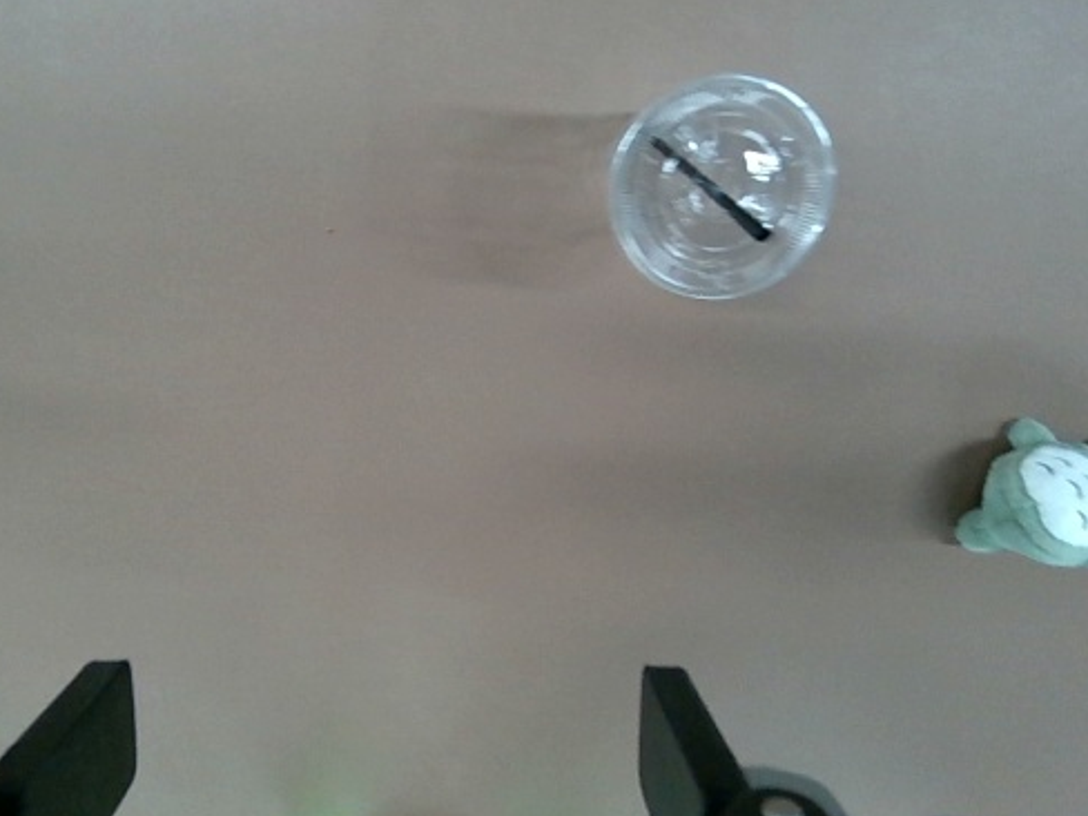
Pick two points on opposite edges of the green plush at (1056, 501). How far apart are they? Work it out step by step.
True size: about 7.5 cm
Opposite edges: (1045, 562), (1068, 444)
Apparent size = sqrt((1068 - 1045)^2 + (562 - 444)^2) = 120 px
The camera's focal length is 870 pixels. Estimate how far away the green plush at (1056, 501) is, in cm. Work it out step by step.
Distance from the camera = focal length * true size / apparent size = 870 * 7.5 / 120 = 54.4 cm
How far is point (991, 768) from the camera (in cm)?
65.1
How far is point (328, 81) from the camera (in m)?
0.500
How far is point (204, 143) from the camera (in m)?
0.512
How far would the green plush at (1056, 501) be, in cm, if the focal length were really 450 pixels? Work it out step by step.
Distance from the camera = focal length * true size / apparent size = 450 * 7.5 / 120 = 28.1 cm
